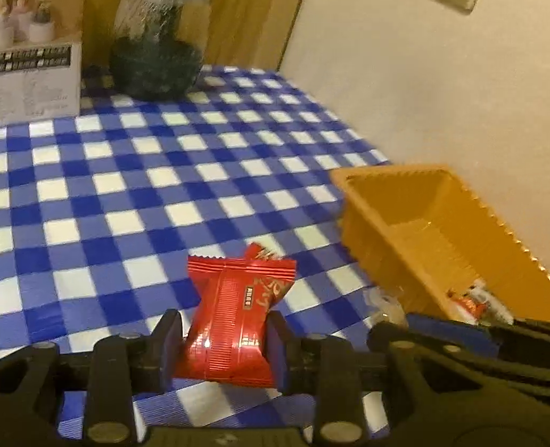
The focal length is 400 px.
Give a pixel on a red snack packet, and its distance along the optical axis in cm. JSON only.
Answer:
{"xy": [236, 317], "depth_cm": 14.7}

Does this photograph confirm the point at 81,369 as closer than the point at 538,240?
Yes

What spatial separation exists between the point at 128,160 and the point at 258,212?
0.460ft

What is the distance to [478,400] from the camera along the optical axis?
0.218 ft

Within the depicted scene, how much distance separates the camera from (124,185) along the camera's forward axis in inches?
13.61

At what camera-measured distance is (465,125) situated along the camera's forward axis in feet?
1.525

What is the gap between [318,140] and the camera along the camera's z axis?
0.541 m

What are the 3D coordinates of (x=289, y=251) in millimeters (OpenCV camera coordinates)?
(13, 25, 353)

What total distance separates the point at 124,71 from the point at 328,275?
344 millimetres

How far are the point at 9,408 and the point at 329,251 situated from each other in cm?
33.1

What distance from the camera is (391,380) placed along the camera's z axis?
88 mm

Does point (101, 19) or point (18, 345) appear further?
point (101, 19)

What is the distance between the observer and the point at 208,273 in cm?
16.6

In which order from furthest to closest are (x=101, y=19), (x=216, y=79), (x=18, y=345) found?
(x=216, y=79) > (x=101, y=19) > (x=18, y=345)

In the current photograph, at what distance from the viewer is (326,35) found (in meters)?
0.612

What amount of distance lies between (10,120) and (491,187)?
1.891 ft

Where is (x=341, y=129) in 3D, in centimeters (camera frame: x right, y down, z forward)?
(10.4, -14.3, 59.3)

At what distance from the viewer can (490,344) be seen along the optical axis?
17.1cm
